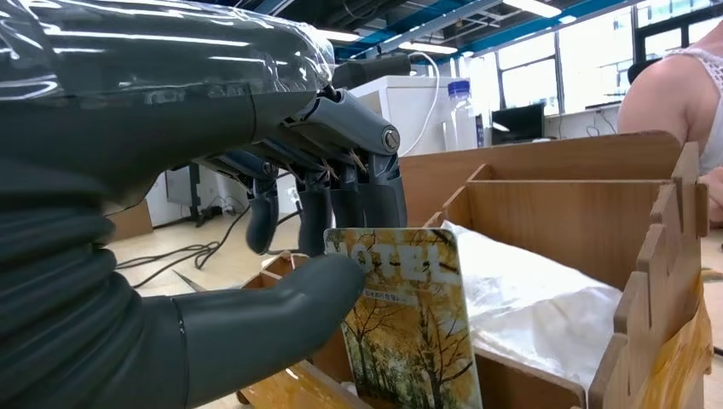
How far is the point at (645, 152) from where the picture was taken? 16.4 cm
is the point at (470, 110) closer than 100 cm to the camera yes
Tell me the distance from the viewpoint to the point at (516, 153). 21.0 cm
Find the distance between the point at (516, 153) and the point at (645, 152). 6.1 cm
